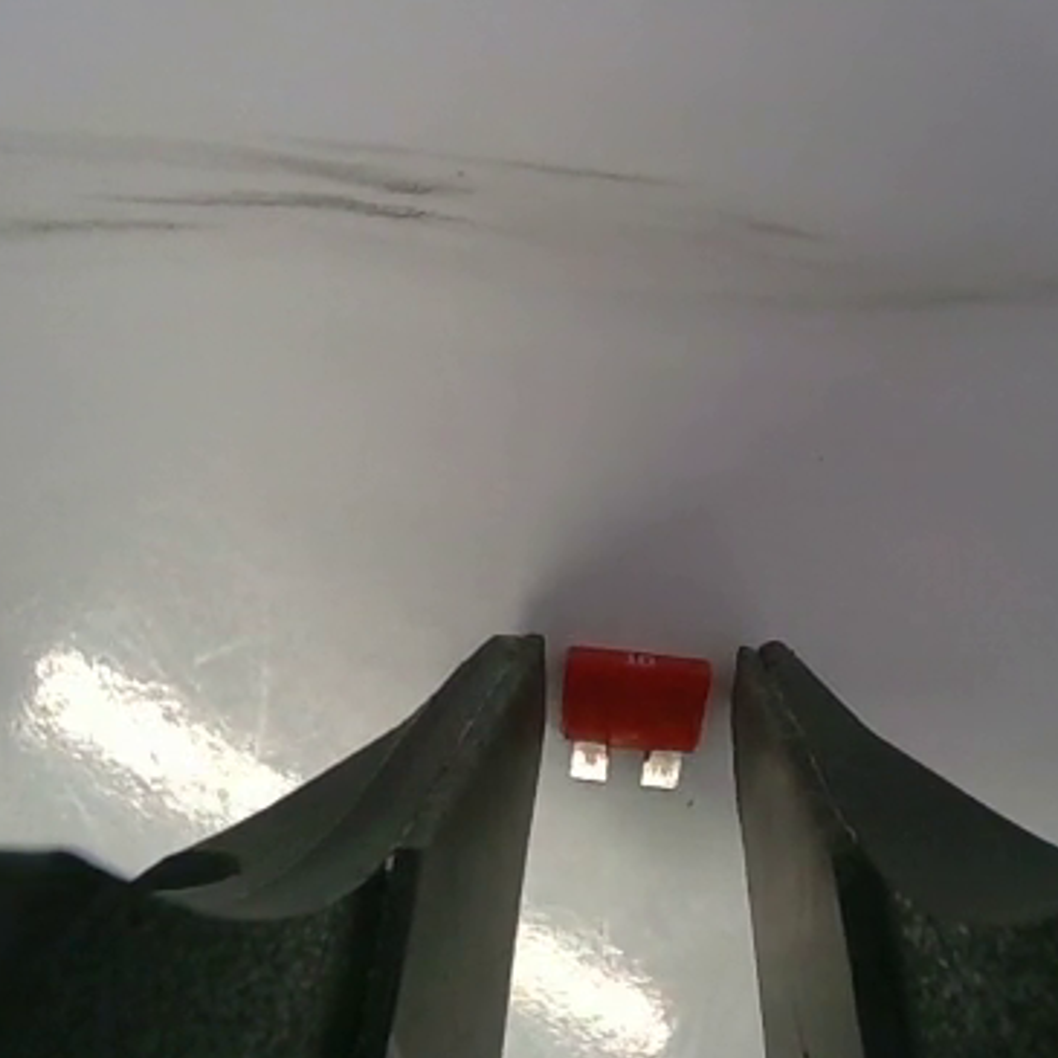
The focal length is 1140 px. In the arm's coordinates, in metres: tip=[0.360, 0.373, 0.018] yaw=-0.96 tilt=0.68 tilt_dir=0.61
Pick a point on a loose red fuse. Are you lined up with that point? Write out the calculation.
Loose red fuse: at (636, 691)
Spot straight below the gripper: (614, 664)
Error right in the picture ≈ 0.003 m
Error up in the picture ≈ -0.003 m
Picture right, in the arm's axes = (cos(yaw), sin(yaw)) = (cos(-0.96), sin(-0.96)) = (0.574, -0.819)
Picture up, in the arm's axes = (-sin(yaw), cos(yaw)) = (0.819, 0.574)
Move = error right × picture right + error up × picture up = 0.003 × (0.574, -0.819) + (-0.003) × (0.819, 0.574) = (-0.001, -0.004) m
Goal = tip + move = (0.360, 0.373) + (-0.001, -0.004) = (0.359, 0.369) m
Length of the move = √((-0.001)² + (-0.004)²) = 0.004 m
Lined up (within 0.02 m)? 0.004 < 0.02, so yes
